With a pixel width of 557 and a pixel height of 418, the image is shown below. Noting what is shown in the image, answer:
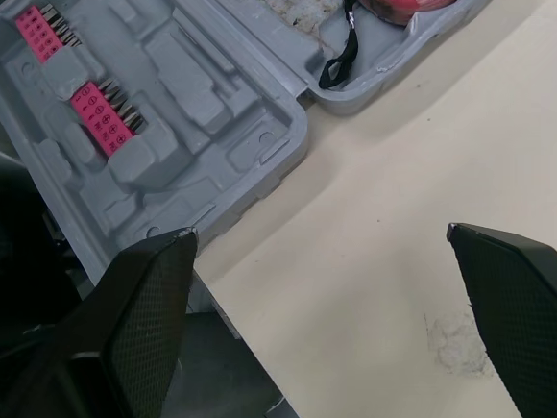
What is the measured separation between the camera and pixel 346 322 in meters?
0.16

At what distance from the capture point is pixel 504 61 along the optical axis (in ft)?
0.57

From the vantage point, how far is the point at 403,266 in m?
0.16

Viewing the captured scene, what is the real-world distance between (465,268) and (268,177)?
0.297ft

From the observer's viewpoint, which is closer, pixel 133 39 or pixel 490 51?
pixel 490 51

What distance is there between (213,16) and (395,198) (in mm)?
133

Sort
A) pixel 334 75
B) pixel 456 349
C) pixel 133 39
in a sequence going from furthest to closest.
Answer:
pixel 133 39 > pixel 334 75 > pixel 456 349

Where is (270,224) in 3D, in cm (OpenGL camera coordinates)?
(-0.4, -0.7, -17.7)

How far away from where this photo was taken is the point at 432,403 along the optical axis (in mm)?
147

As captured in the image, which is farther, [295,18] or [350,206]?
[295,18]

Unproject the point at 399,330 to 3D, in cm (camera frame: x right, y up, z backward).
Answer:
(5.0, -5.0, -15.6)

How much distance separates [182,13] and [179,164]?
0.293 feet

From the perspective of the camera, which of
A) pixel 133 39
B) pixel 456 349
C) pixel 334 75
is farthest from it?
pixel 133 39

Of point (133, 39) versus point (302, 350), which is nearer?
point (302, 350)

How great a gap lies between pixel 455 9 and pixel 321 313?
0.482 feet

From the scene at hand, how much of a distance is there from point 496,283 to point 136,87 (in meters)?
0.19

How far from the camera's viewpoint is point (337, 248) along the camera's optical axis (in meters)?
0.17

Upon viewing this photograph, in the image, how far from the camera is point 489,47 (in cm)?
17.7

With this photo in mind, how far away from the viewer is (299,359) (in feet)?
0.53

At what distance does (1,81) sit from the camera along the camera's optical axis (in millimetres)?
221

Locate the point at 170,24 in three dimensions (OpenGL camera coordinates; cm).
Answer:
(-6.0, 10.3, -20.9)

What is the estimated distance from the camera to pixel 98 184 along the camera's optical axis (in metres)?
0.19

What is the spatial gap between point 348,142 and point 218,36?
3.42 inches
